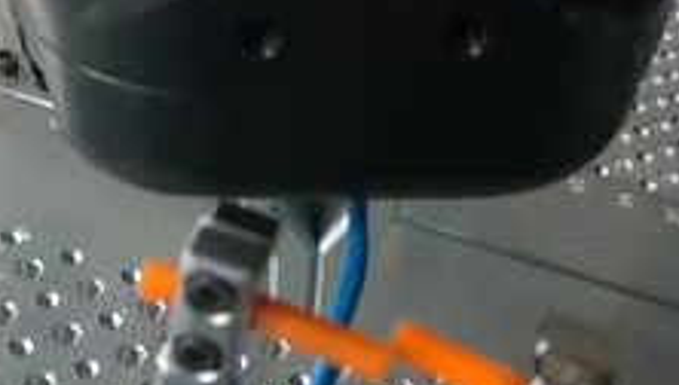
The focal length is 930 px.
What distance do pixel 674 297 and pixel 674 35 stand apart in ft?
0.70

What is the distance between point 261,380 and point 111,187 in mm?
92

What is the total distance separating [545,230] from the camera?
0.37 meters

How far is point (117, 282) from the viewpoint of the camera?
28.5cm

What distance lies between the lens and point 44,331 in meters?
0.26

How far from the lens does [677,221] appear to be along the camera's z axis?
0.39 metres

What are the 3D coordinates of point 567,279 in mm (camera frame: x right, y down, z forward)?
(82, 32, 348)

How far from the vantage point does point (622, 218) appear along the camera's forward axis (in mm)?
386

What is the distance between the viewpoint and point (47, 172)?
31.4 centimetres

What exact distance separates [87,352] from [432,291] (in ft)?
0.40

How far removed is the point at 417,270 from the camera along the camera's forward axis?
32.9 centimetres

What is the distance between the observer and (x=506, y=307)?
1.076 feet

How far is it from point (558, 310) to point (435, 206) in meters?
0.06

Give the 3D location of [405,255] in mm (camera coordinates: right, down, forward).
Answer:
(23, 22, 334)

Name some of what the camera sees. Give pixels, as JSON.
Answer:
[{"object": "orange bar", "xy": [347, 349]}]
